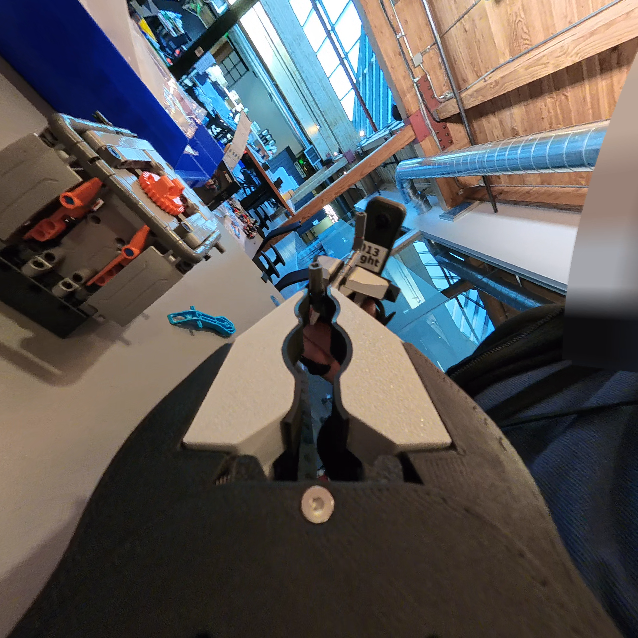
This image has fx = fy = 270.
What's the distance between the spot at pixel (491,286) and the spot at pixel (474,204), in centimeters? ~122.7 cm.
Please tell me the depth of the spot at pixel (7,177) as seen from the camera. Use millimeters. ~126 mm.
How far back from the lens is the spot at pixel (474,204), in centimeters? ~367.9 cm.
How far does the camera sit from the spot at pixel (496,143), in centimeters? ~218.8 cm.
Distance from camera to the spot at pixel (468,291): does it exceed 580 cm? No.
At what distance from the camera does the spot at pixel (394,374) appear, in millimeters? ~82 mm.
